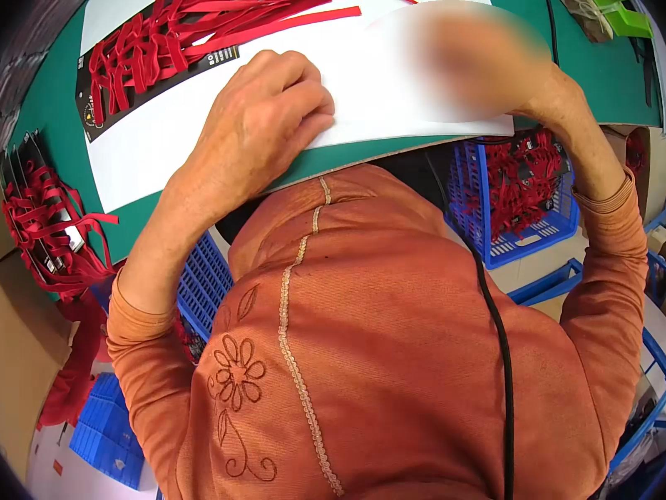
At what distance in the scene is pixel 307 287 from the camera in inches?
6.98

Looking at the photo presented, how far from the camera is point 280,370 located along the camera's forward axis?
0.143 m

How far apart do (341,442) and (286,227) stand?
208mm

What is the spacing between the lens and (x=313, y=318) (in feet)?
0.536

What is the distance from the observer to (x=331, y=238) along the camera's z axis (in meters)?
0.212

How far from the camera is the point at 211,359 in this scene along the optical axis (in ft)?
0.556

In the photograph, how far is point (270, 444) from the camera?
0.118 metres

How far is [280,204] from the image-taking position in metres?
0.314

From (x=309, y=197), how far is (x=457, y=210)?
2.378ft

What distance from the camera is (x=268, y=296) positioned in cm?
17.7

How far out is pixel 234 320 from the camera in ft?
0.554

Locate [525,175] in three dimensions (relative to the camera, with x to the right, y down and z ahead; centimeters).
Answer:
(60.8, -23.9, 61.8)

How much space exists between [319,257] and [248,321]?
7.4 centimetres

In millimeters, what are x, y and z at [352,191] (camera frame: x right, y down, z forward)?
(23, -67, 289)

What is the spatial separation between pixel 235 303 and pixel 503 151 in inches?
32.82

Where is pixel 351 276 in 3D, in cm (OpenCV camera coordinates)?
(1.3, 1.8, 17.5)
